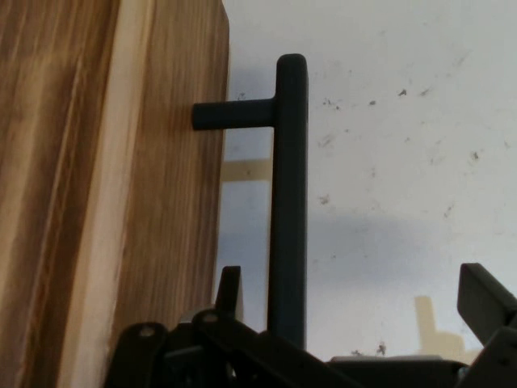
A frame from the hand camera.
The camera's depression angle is 65 degrees.
